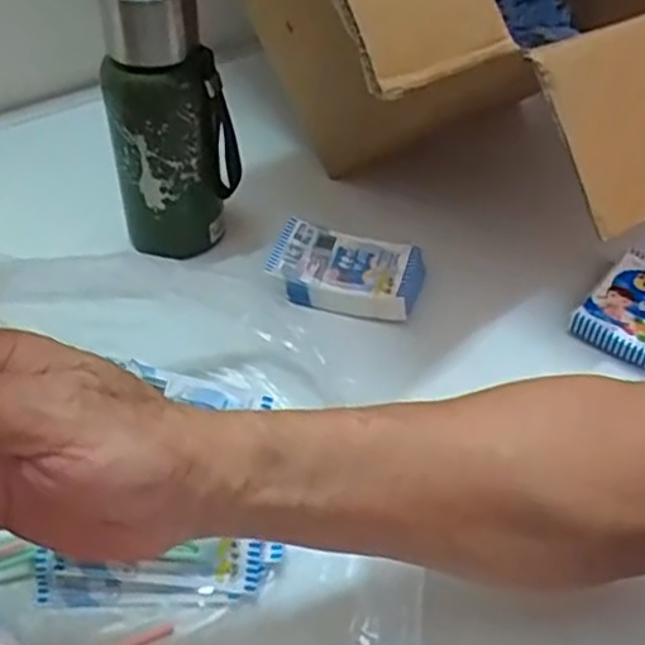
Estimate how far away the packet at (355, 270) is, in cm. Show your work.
Endpoints: (270, 255), (420, 291)
Real span ≈ 11.6 cm
Span in pixels = √((420 − 270)² + (291 − 255)²) = 154 px
Focal length ≈ 770 px
Depth = focal length × real span / span in pixels = 770 × 11.6 / 154 = 58.0 cm
